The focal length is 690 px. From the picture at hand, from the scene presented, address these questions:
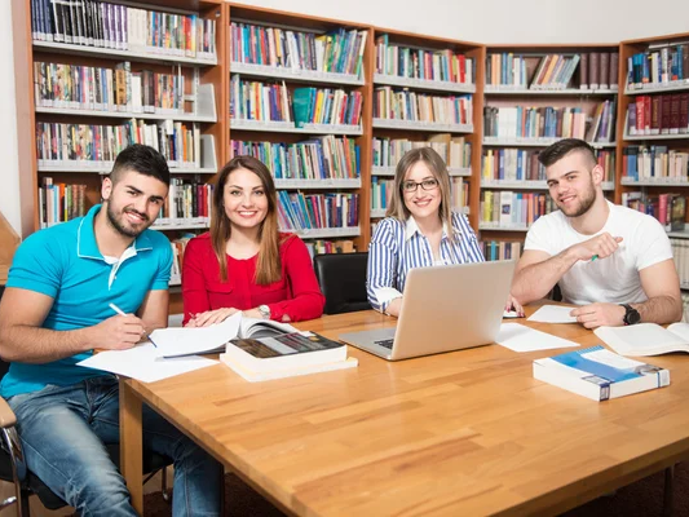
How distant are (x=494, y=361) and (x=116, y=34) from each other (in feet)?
9.25

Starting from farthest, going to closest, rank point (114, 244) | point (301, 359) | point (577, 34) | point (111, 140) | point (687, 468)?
point (577, 34)
point (111, 140)
point (687, 468)
point (114, 244)
point (301, 359)

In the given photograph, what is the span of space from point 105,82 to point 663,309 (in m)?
2.88

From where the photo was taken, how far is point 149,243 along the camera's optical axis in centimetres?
205

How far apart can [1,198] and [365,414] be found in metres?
3.04

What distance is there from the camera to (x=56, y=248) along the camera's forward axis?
185cm

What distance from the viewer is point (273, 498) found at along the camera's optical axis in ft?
3.26

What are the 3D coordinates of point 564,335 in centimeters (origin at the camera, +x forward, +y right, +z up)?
(194, 62, -22)

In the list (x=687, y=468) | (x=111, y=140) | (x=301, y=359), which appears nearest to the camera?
(x=301, y=359)

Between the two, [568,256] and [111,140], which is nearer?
[568,256]

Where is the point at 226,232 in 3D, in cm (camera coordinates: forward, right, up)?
(237, -41, 9)

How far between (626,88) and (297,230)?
247cm

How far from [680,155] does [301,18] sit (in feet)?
8.56

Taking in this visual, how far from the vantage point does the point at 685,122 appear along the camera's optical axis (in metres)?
4.41

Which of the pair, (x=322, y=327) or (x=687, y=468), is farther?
(x=687, y=468)

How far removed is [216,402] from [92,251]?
0.79 meters

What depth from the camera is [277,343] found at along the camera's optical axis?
161 centimetres

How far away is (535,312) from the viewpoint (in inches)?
88.8

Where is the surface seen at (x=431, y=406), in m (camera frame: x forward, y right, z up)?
(1.32, 0.17, -0.29)

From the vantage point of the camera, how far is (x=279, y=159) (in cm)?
420

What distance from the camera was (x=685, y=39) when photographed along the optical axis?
453 centimetres

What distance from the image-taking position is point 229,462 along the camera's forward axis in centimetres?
110

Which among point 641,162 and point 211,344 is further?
point 641,162
